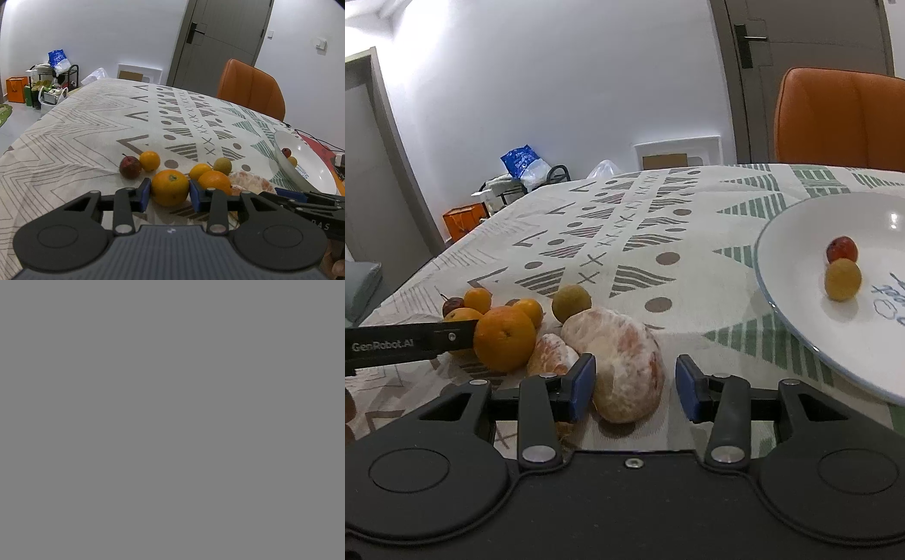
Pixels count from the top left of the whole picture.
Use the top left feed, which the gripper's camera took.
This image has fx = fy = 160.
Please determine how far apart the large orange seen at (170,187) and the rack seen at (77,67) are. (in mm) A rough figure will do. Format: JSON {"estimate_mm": 1785}
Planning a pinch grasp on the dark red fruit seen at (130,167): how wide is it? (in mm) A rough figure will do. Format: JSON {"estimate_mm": 25}
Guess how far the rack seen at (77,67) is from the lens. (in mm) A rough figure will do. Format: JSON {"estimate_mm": 1346}
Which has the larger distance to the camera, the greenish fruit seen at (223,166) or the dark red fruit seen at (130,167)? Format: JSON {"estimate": "greenish fruit"}
